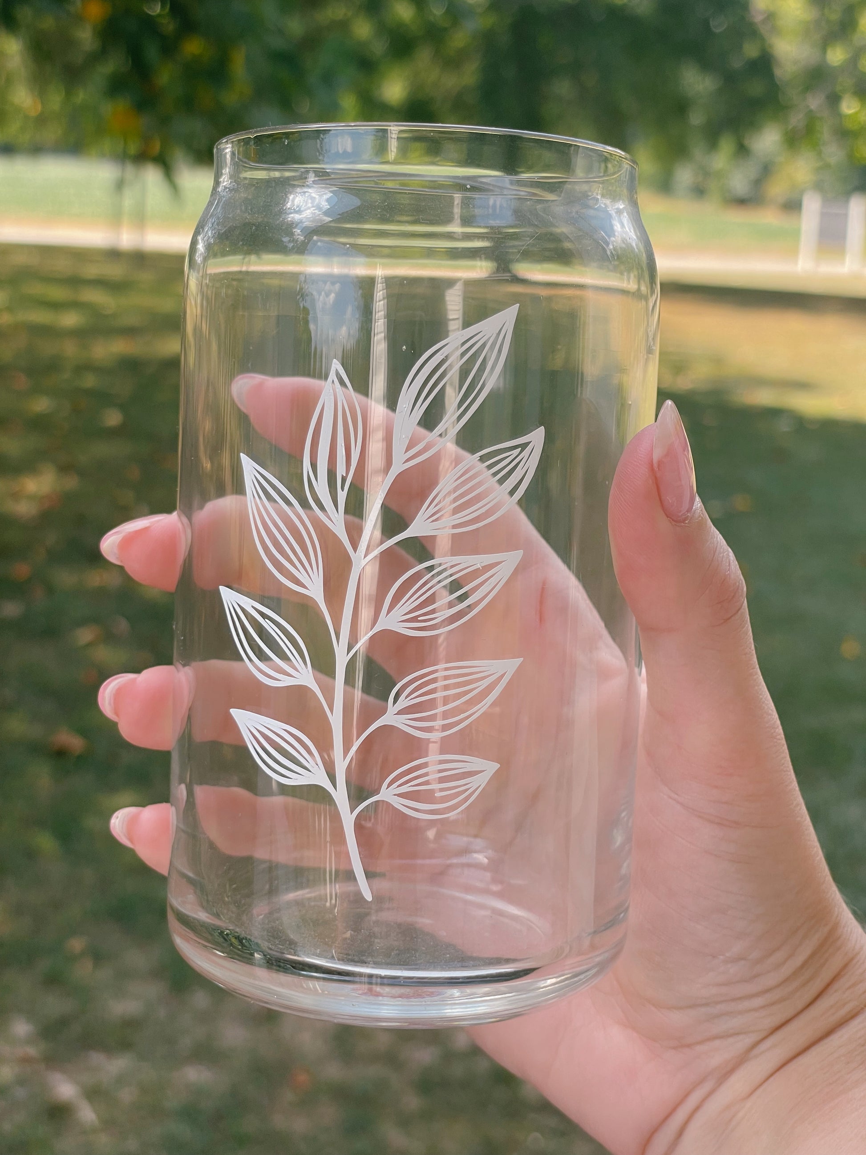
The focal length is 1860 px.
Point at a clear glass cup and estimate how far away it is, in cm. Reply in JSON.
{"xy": [404, 569], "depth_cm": 27.6}
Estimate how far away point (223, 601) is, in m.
0.293
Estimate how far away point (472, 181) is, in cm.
27.6
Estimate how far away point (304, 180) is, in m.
0.282
